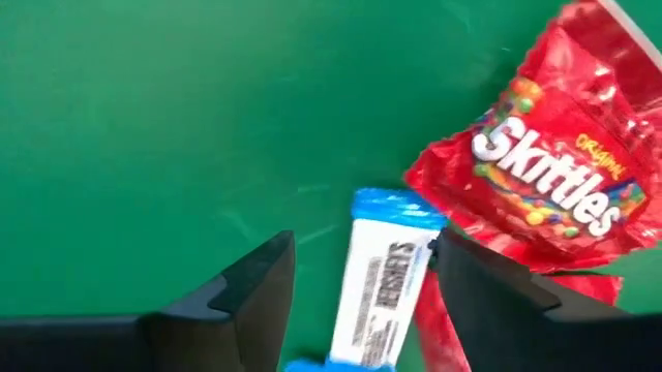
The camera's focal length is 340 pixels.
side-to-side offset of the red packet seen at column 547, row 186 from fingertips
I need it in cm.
Right by 5.1 cm.
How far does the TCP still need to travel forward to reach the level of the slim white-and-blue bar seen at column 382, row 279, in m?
Around 0.008 m.
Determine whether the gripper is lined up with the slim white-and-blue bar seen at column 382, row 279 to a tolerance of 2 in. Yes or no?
Yes.
